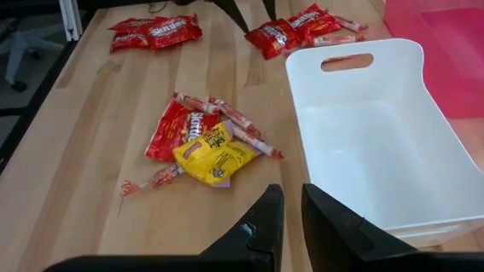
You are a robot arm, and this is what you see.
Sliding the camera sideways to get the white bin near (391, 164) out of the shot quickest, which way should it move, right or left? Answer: left
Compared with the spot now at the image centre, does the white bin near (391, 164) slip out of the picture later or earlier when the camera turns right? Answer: later
